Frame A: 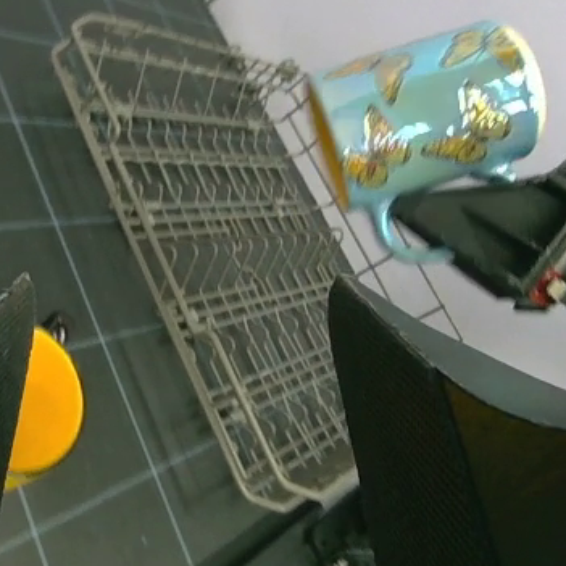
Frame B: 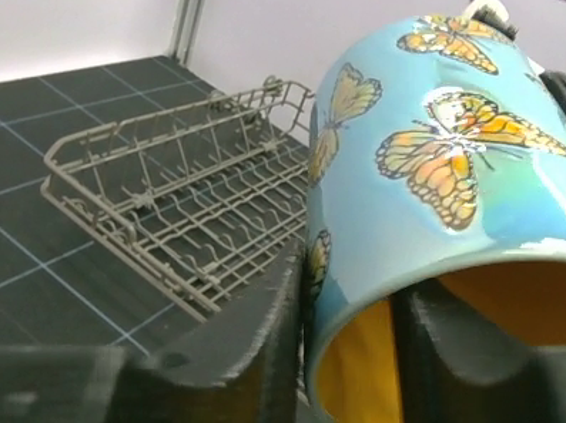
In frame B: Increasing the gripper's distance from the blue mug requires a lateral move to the left.
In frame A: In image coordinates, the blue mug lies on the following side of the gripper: right.
